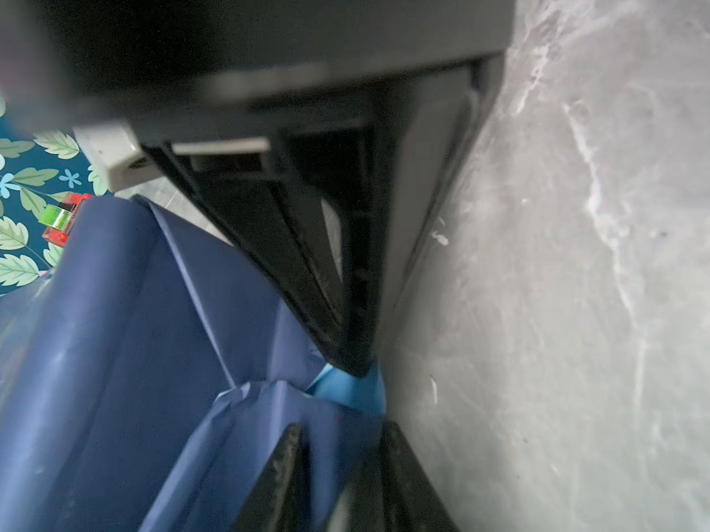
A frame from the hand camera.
### Give the depth of point 682,74 relative to the camera. A rough figure will do. Tell me briefly.
In this image, the depth of point 682,74 is roughly 0.09 meters.

### Give the depth of point 588,283 relative to the camera. A rough figure will do. Tell me briefly.
In this image, the depth of point 588,283 is roughly 0.09 meters.

### Give the depth of point 32,204 relative to the camera. A rough figure will do. Tell me briefly.
In this image, the depth of point 32,204 is roughly 0.46 meters.

### Give the depth of point 32,433 relative to the camera. A rough figure will do. Tell me briefly.
In this image, the depth of point 32,433 is roughly 0.07 meters.

